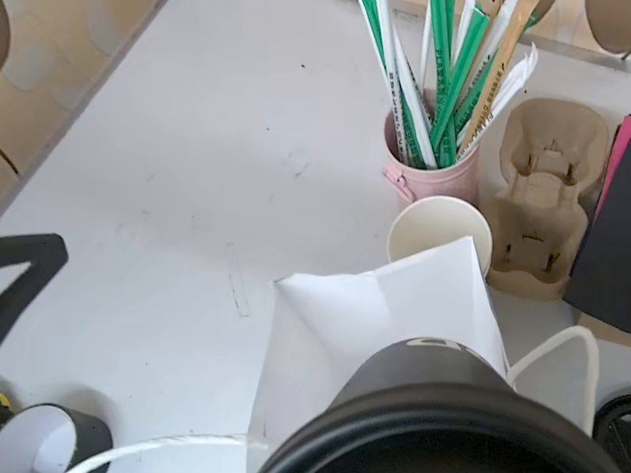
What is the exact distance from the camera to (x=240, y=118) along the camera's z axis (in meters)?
0.726

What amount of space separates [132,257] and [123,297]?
4.7cm

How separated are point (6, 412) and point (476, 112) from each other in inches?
21.08

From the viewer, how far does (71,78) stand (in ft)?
2.821

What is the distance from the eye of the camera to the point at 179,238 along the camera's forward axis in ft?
2.161

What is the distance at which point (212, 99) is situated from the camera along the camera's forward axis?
29.66 inches

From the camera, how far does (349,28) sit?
0.757 meters

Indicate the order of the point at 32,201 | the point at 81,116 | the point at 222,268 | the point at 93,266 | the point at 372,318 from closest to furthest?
the point at 372,318 < the point at 222,268 < the point at 93,266 < the point at 32,201 < the point at 81,116

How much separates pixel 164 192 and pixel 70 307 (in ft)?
0.525

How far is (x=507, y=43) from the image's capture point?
1.364 ft

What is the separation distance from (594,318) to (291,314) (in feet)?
0.955

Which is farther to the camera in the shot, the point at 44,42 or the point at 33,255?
the point at 44,42

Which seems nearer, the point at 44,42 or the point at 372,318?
the point at 372,318

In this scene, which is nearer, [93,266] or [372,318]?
[372,318]

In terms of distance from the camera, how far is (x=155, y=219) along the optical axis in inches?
26.82

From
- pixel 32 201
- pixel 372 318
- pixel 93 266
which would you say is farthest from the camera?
pixel 32 201

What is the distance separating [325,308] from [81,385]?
0.421m

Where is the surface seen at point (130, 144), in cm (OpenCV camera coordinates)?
(-21.8, -10.1, 75.0)

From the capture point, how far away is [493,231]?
50.4 centimetres

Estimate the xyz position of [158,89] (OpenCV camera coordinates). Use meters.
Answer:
(-0.191, -0.173, 0.785)

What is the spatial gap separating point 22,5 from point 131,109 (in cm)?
16.1

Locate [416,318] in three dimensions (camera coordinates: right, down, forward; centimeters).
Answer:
(5.4, 4.1, 26.7)

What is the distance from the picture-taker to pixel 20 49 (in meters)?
0.798
